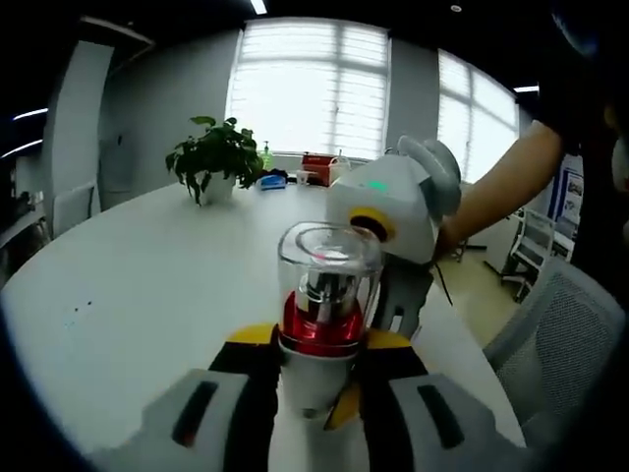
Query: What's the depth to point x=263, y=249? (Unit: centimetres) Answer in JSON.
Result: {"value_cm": 41.6}
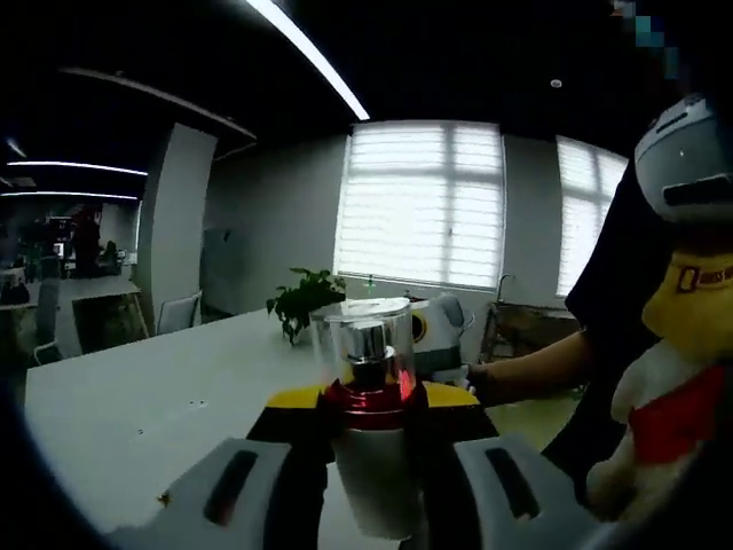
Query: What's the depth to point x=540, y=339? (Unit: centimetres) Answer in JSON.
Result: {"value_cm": 176.5}
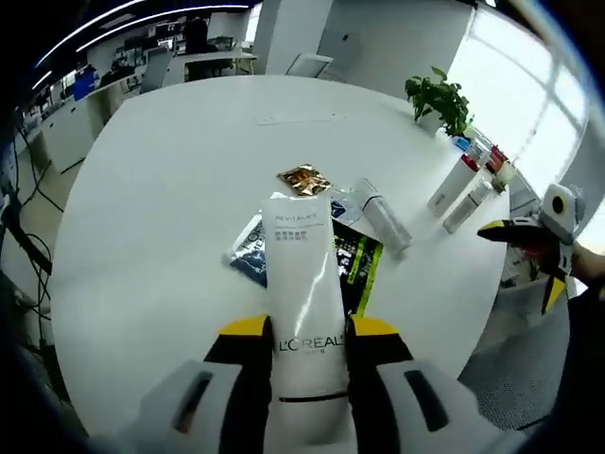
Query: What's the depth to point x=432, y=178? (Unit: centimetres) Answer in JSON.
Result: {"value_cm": 43.6}
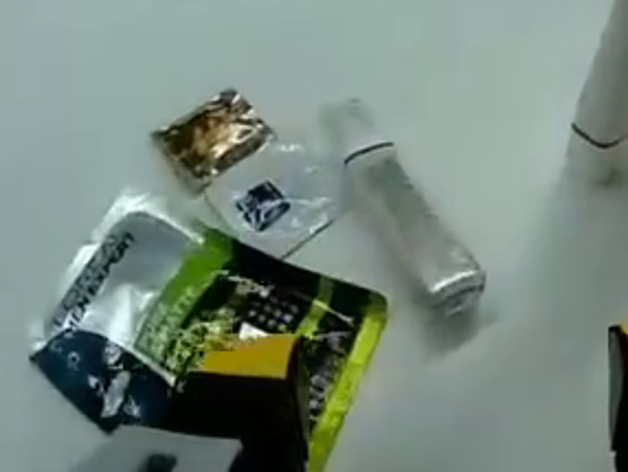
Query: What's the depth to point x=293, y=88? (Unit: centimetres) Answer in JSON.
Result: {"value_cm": 29.4}
